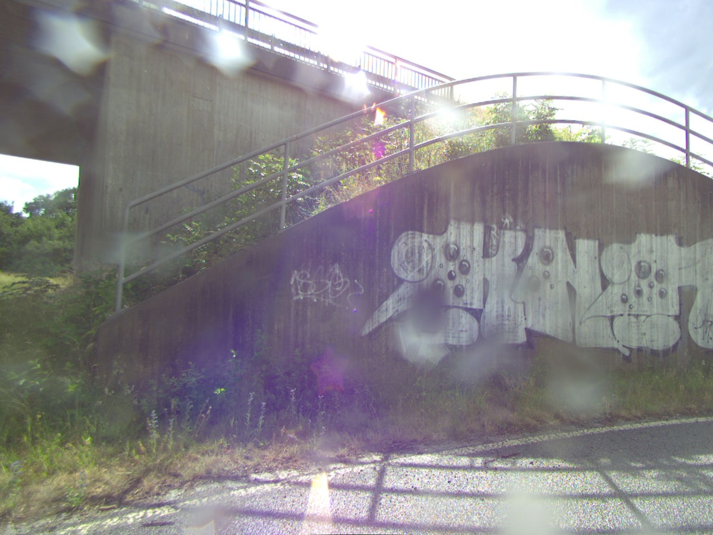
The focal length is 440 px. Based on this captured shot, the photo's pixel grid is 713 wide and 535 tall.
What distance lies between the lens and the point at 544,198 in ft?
23.6

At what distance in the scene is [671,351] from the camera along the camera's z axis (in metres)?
7.53

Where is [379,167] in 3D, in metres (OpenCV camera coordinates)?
(0.38, -1.55, 7.11)

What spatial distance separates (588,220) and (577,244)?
1.49 feet

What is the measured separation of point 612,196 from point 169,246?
7125 millimetres

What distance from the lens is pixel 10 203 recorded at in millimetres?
61039

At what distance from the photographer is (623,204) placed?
7.54 meters

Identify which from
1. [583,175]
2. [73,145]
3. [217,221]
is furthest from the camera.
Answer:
[73,145]

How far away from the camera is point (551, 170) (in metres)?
7.27

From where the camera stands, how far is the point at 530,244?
279 inches

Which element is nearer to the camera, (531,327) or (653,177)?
(531,327)

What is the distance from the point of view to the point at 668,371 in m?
6.92

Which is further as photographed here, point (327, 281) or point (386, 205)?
point (386, 205)

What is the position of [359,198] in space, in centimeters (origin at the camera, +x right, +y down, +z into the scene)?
(4, -92, 612)

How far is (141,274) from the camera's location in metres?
5.96

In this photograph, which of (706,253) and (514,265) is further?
(706,253)

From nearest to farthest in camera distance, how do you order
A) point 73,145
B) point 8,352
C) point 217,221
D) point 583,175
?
point 8,352 < point 217,221 < point 583,175 < point 73,145

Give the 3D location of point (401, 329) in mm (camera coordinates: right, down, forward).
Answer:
(653, 862, 6302)

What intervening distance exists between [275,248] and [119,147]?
520cm

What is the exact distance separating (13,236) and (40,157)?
50.9 m

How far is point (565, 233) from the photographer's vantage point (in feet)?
23.7

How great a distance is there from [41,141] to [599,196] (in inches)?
610

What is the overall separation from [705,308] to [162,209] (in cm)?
1048
